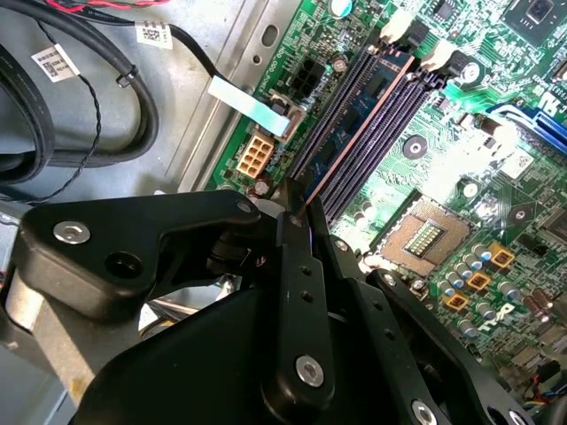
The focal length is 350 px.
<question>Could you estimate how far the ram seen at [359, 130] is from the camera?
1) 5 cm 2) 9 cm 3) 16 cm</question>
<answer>3</answer>
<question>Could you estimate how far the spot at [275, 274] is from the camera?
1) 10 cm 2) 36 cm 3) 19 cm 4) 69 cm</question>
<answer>1</answer>
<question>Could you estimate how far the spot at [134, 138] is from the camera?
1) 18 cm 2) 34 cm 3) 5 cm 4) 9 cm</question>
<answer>1</answer>
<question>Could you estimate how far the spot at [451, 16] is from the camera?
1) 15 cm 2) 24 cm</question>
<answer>1</answer>
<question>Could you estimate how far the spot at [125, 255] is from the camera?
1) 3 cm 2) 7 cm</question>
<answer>2</answer>
